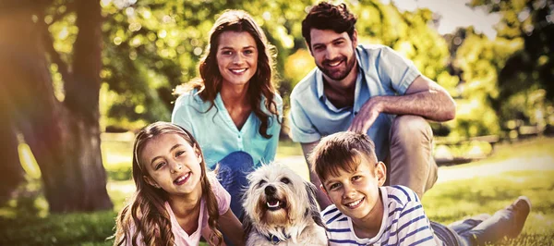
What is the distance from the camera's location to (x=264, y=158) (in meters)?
3.75

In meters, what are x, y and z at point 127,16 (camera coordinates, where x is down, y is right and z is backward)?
(-1.56, -2.18, -7.89)

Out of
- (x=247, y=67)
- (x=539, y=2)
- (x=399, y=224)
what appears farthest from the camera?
(x=539, y=2)

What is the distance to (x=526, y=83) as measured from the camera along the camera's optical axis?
1098 cm

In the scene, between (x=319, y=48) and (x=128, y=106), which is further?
(x=128, y=106)

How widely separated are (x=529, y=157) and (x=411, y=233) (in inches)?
387

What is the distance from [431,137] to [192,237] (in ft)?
5.31

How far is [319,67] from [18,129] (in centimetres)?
493

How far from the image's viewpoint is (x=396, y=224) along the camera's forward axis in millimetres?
2623

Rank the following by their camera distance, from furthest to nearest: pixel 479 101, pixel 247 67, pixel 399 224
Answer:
1. pixel 479 101
2. pixel 247 67
3. pixel 399 224

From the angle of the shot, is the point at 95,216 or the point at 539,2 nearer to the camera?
the point at 95,216

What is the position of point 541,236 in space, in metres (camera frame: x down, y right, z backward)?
(0.82, 1.91, -3.90)

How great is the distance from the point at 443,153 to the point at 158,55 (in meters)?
7.36

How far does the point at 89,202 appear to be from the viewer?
6.69 meters

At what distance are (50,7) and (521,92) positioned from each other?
9230mm

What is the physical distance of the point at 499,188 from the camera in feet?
26.3

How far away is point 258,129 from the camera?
370 centimetres

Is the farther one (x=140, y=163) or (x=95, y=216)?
(x=95, y=216)

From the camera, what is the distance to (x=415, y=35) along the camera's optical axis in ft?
20.7

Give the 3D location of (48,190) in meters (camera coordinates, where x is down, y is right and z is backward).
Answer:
(0.84, -2.84, -6.70)

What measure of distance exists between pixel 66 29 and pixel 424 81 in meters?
6.83

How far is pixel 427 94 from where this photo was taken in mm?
3453

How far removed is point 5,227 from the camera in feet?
20.2
